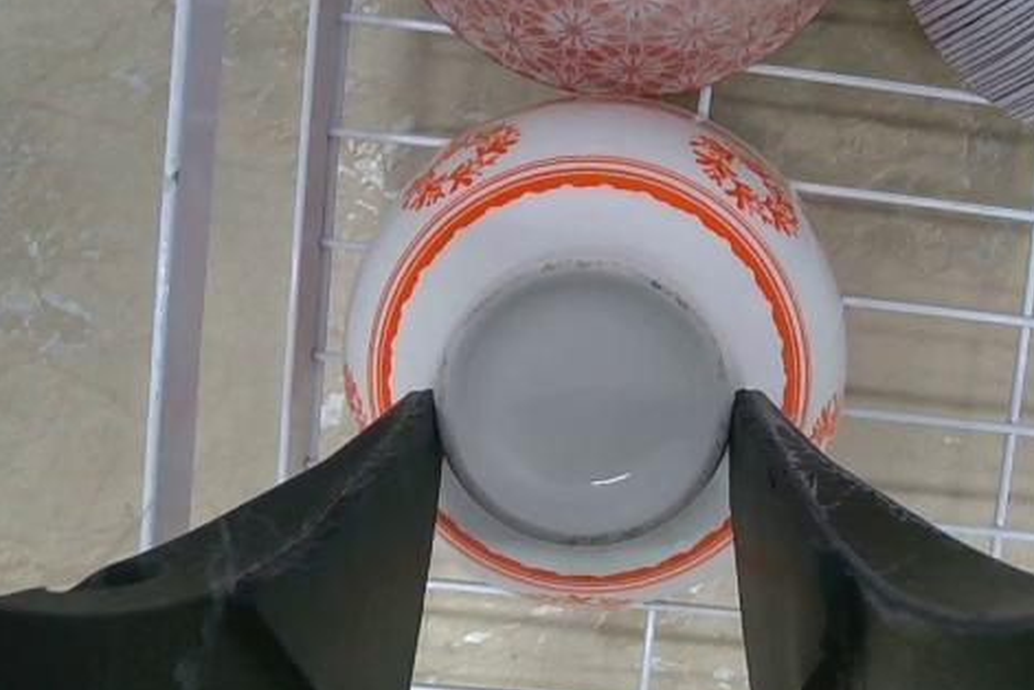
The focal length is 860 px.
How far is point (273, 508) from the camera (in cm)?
9.2
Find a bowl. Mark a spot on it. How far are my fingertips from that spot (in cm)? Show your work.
Where the fingertips would meet: pixel (589, 410), depth ≈ 14.8 cm
Bowl: pixel (598, 269), depth ≈ 13.8 cm
Ahead = object depth - fingertip depth = 13.8 - 14.8 = -1.0 cm
Right of the fingertips ≈ 0.2 cm
Down from the fingertips ≈ -2.4 cm
Total distance = sqrt(ahead^2 + right^2 + down^2) = sqrt((-1.0)^2 + 0.2^2 + (-2.4)^2) = 2.6 cm
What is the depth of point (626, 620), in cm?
25.4
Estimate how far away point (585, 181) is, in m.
0.153
